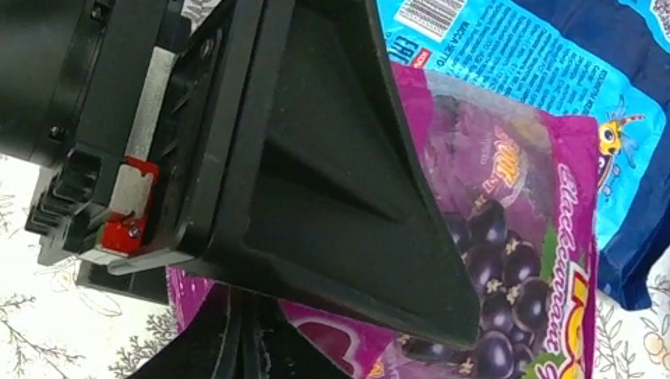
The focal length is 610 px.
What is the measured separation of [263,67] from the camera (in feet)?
0.336

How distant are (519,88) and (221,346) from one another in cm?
20.0

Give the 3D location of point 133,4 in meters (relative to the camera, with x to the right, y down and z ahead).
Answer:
(-0.040, -0.036, 0.115)

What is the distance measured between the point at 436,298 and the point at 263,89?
65 mm

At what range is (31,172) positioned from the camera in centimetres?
25.1

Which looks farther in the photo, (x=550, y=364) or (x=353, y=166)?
(x=550, y=364)

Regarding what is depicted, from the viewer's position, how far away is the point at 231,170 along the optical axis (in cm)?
9.6

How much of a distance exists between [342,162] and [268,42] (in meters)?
0.030

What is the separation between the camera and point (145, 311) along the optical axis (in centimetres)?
24.3

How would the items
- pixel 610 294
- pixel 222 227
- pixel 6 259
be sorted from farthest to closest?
pixel 610 294
pixel 6 259
pixel 222 227

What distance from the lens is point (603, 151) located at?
263 millimetres

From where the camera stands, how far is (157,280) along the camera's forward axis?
19.0 centimetres

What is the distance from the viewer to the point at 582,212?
0.203 metres

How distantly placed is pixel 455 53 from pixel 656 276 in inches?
5.40

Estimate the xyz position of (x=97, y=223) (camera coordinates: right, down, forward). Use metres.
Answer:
(-0.046, 0.007, 0.111)

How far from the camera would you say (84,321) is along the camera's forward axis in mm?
236

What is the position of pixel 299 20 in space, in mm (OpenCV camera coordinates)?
(-8, -34, 123)

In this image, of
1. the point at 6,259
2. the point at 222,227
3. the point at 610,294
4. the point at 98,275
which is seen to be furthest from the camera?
the point at 610,294

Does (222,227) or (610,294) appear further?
(610,294)

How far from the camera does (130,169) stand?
4.29 inches

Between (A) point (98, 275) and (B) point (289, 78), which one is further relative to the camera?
(A) point (98, 275)

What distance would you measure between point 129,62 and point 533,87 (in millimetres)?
193

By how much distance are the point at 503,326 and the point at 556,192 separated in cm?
4.7
